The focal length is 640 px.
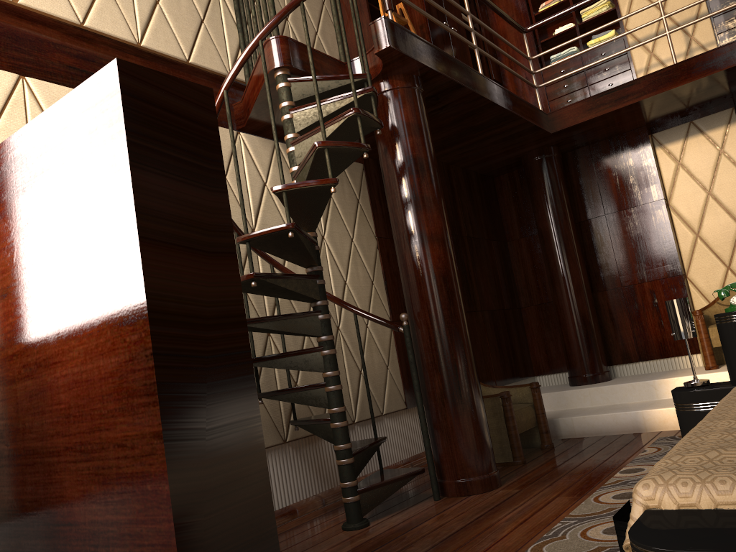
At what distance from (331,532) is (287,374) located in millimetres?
835

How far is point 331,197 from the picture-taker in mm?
4242

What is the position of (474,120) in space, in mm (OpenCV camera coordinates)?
(721, -1051, 4303)

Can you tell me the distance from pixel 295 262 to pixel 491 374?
249 centimetres

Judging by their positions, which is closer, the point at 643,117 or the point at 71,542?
the point at 71,542

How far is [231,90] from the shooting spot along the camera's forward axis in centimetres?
382

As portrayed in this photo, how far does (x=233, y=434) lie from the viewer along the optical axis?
1.61m

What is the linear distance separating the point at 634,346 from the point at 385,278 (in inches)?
85.3

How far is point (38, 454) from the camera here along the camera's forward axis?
178 cm

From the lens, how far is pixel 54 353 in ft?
5.71

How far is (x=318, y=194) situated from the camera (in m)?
2.76

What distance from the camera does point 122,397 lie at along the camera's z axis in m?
1.55

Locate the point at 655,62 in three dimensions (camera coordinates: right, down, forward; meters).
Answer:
(2.31, -1.71, 5.12)

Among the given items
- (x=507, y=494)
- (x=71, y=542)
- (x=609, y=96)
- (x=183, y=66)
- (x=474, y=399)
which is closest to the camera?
(x=71, y=542)

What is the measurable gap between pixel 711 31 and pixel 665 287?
1988 mm

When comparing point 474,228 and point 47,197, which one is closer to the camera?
point 47,197

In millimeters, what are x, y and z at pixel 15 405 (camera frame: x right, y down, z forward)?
(-1032, 378, 1866)

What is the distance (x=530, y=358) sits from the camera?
5611 mm

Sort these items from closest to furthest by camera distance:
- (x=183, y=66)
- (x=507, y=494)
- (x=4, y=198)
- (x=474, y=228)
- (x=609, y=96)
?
(x=4, y=198) < (x=507, y=494) < (x=183, y=66) < (x=609, y=96) < (x=474, y=228)

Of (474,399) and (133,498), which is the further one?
(474,399)

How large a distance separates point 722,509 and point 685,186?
14.3ft

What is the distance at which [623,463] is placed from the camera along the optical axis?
128 inches

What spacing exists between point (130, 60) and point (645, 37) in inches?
159
